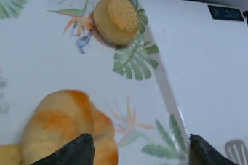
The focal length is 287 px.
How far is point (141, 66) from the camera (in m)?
0.42
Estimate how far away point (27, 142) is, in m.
0.26
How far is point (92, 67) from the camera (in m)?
0.37
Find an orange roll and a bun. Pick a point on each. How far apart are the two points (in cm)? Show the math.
Orange roll: pixel (68, 126), depth ≈ 27.1 cm
Bun: pixel (115, 20), depth ≈ 37.1 cm
Offset across the image ≈ 13.7 cm
Depth offset = 37.1 − 27.1 = 10.0 cm
Distance = √(offset across the image² + depth offset²) = √(13.7² + 10.0²) = 17.0 cm
